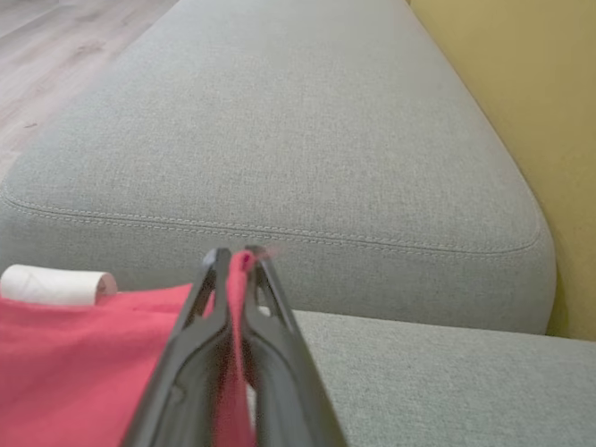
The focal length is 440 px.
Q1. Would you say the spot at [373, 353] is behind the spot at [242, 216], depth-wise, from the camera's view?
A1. no

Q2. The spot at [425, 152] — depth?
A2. 47 cm

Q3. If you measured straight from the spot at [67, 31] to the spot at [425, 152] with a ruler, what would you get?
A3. 196 cm

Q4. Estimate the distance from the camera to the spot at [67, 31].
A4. 184 cm

